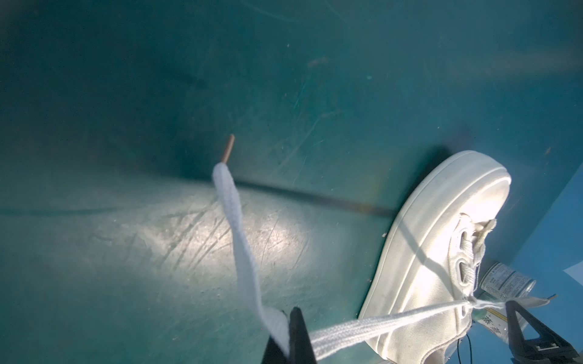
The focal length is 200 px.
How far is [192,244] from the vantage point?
131 millimetres

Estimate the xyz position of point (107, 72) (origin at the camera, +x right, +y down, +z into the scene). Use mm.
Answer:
(-75, -48, 84)

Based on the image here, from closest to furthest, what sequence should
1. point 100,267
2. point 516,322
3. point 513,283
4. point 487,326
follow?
point 100,267
point 516,322
point 513,283
point 487,326

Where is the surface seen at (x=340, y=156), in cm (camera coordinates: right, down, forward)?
(3.9, -2.7, 15.5)

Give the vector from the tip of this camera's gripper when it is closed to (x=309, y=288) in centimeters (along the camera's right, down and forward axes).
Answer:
(2.2, 3.6, 10.9)

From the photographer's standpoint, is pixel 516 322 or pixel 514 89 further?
pixel 516 322

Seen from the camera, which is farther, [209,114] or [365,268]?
[365,268]

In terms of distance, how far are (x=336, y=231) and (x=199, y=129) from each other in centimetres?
13.7

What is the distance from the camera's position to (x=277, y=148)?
0.428ft

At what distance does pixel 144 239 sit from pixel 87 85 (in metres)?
0.07

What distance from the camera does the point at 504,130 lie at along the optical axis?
0.823 feet

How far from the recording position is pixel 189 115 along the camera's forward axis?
103 mm

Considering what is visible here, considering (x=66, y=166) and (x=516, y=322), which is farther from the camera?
(x=516, y=322)

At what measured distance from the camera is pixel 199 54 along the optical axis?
3.75 inches

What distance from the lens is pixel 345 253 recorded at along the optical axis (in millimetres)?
207

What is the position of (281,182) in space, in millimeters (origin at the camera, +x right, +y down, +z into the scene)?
(-5, -8, 141)

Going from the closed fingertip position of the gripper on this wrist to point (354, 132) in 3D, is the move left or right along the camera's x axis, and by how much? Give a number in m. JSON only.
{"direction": "right", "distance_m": 0.050}

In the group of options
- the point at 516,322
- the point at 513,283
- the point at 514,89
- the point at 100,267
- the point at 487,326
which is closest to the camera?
the point at 100,267

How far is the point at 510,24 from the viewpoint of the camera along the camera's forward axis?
180mm

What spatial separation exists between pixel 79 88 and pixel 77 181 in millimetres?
38

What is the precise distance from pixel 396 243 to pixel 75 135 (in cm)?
25.3

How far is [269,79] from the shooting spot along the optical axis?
0.11 m

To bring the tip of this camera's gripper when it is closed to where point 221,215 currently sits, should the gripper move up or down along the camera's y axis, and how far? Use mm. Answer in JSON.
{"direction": "up", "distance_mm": 38}

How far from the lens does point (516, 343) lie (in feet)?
1.13

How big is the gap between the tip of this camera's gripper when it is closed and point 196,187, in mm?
80

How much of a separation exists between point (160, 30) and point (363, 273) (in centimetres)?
25.6
